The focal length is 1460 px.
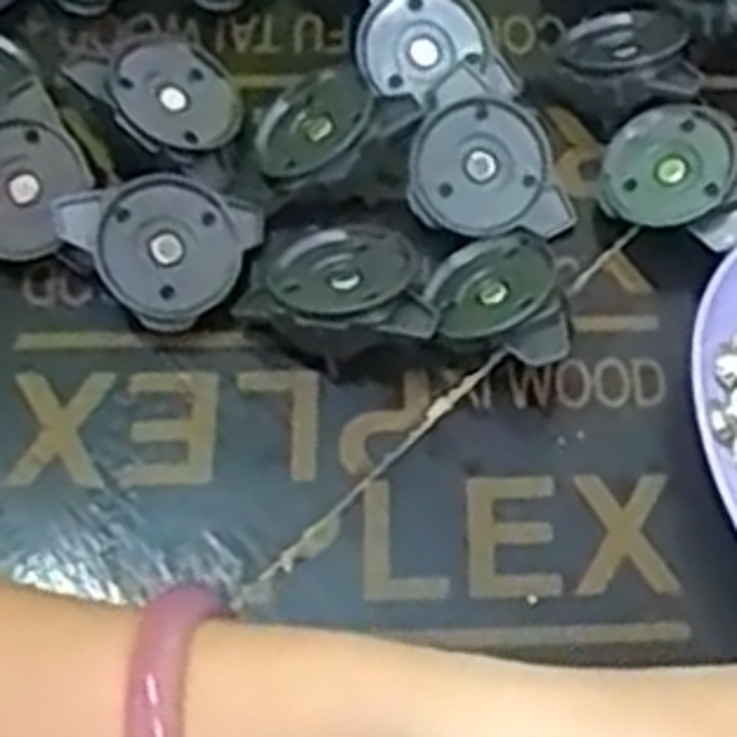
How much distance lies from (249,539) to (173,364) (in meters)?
0.060

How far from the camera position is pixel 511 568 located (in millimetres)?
416

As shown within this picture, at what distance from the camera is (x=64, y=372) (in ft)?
1.472

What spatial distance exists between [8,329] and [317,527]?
0.376ft

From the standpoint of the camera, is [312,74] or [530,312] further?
[312,74]

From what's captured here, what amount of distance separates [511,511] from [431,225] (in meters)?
0.097

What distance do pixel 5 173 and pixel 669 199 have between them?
0.204 metres

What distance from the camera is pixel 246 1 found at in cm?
50.3

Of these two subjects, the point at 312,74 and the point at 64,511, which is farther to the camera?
the point at 312,74

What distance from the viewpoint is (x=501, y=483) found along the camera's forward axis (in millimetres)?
428

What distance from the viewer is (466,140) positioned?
45.5 cm

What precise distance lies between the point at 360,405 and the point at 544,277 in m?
0.067

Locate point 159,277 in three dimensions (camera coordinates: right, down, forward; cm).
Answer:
(-6.2, -2.7, 44.4)

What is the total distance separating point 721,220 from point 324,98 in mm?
132

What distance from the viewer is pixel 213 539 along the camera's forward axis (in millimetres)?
424

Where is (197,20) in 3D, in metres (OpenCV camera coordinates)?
(-0.058, -0.119, 0.503)

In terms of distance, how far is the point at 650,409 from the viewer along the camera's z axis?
1.438ft

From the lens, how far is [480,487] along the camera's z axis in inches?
16.81

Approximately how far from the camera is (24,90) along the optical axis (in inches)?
18.28

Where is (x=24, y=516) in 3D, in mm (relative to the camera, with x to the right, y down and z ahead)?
(-97, 42, 426)
